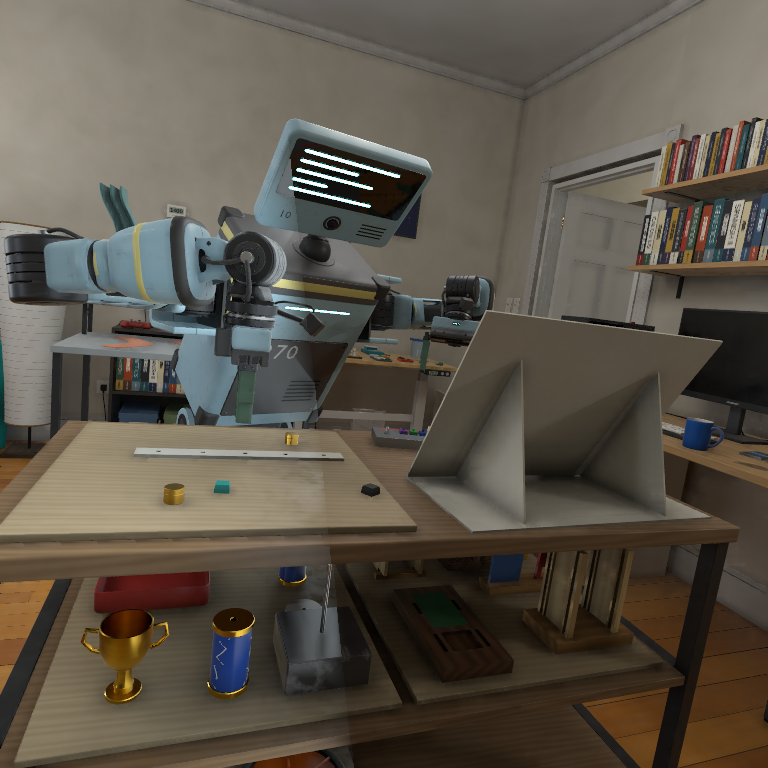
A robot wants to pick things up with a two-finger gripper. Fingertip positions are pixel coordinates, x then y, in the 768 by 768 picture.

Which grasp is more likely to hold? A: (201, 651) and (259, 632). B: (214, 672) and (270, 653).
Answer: A

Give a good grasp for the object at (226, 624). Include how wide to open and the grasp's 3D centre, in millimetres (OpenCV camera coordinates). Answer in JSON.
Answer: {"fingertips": [[201, 643], [261, 641]], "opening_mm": 71, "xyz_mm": [-188, 319, 651]}

